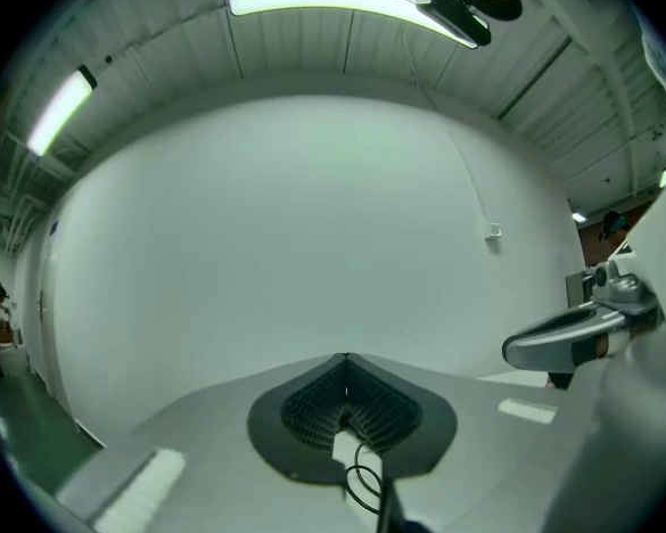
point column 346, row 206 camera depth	586 mm
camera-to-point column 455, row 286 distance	553 mm
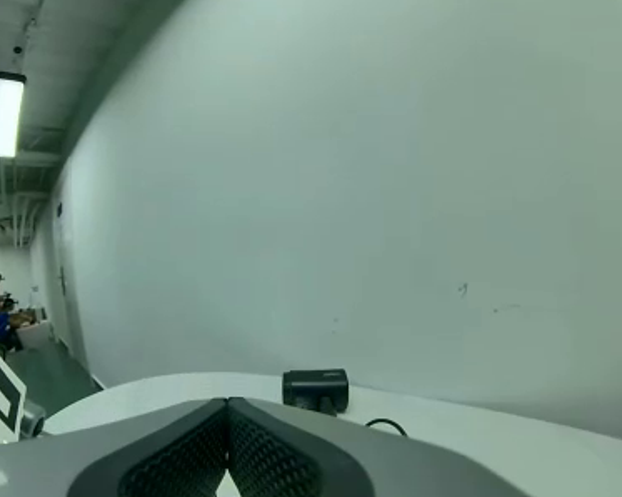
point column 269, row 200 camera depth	602 mm
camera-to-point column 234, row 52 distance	637 mm
